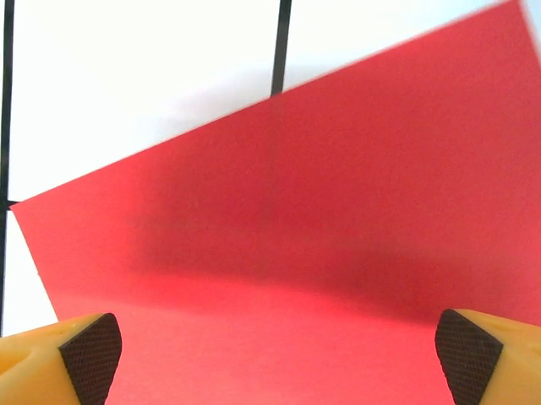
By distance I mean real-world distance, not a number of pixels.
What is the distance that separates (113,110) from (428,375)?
144 millimetres

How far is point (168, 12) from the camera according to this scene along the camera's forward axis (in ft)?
0.373

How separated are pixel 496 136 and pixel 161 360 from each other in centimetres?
14.0

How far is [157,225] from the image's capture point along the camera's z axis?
0.392 ft

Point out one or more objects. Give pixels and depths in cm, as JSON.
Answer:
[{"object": "red sheet", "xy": [321, 212], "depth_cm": 11.4}]

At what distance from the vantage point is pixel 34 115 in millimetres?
121

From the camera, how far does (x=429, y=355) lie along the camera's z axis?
114 millimetres

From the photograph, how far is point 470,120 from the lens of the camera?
4.22 inches

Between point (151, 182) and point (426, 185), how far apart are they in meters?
0.094

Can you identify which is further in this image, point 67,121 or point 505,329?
point 67,121

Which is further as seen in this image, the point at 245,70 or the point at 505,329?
the point at 245,70

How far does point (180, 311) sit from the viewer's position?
4.77 inches

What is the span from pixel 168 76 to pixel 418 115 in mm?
85

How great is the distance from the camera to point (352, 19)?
10.8 centimetres

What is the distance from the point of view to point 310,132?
0.112m

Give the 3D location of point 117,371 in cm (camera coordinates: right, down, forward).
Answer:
(-5.8, 6.3, 12.5)

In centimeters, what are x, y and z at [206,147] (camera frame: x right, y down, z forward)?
(-2.2, -2.0, 11.6)
